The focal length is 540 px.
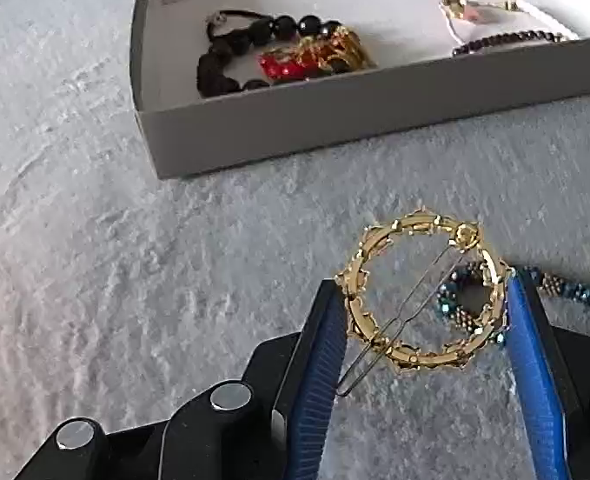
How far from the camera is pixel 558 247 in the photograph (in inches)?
7.27

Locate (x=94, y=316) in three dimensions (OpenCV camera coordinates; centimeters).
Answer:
(-7.4, 2.9, 18.5)

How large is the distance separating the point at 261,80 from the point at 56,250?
0.122 metres

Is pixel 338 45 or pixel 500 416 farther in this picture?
pixel 338 45

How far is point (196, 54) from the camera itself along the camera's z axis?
29.0 cm

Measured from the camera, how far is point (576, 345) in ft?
0.276

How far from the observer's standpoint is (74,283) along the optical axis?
0.641 ft

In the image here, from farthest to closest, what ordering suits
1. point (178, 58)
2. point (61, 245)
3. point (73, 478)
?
point (178, 58) > point (61, 245) > point (73, 478)

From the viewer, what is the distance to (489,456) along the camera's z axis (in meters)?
0.140

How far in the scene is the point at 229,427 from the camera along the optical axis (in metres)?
0.078

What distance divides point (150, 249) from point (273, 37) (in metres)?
0.155

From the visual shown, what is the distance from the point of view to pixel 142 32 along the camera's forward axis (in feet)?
0.868

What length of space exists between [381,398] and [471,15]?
0.788 feet

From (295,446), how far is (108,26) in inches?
12.98

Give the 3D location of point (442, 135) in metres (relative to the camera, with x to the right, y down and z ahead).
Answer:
(0.066, -0.047, 0.231)

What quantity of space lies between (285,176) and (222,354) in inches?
3.25

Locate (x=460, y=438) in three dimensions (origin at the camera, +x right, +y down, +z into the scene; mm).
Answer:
(45, 60, 145)

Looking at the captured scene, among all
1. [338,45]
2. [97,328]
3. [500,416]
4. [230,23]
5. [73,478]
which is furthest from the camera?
[230,23]

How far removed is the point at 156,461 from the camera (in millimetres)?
79

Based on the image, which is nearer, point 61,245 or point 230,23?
point 61,245

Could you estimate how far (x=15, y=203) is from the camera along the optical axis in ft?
0.741

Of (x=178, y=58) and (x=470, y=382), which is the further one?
(x=178, y=58)

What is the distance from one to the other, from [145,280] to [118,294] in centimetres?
1.2
